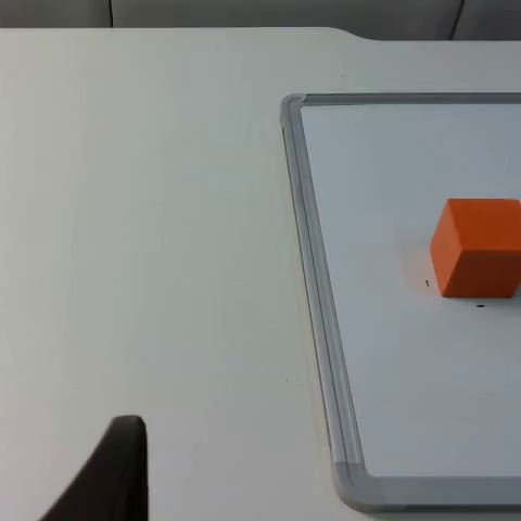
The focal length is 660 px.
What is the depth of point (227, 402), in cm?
43.3
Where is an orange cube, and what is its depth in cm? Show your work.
Pixel: (475, 241)
Edge pixels: (475, 199), (475, 296)
Size in the image = 296 - 199 = 97 px
Actual size ~ 6.8 cm
Distance = focal length * actual size / size in the image = 660 * 6.8 / 97 = 46.3 cm
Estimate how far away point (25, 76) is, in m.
0.683
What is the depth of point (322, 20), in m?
0.775
